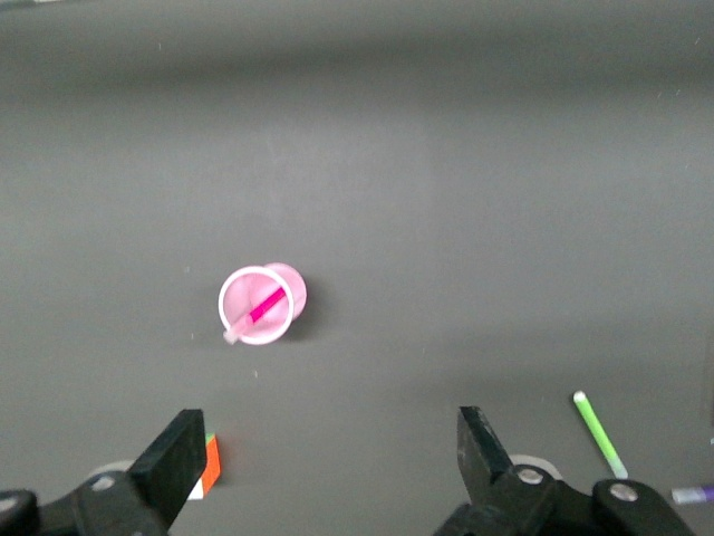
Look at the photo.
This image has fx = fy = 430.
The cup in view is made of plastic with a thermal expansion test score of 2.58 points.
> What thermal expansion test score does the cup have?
2.58 points
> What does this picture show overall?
A grey surface seen from above, with a small cup holding a marker, other markers lying nearby, a partly hidden colourful block, and black gripper parts at the bottom edge.
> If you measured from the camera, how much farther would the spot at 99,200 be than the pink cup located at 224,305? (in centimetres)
9.6 centimetres.
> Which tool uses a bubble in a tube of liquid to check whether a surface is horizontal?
A spirit level
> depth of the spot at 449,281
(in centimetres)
58.1 centimetres.
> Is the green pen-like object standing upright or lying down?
Lying down
